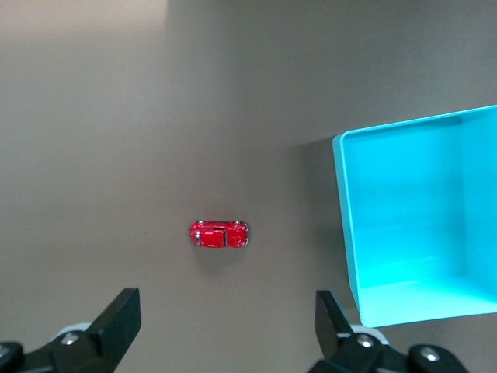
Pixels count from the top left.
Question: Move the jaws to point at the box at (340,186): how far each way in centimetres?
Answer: 16.7 to the right / 2.1 up

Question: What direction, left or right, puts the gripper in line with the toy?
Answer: left

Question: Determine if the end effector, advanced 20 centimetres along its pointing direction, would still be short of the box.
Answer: Yes.

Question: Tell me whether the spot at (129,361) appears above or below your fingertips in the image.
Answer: Below.

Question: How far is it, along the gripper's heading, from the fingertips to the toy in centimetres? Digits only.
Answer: 34.5

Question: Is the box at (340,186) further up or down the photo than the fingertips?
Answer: Up.

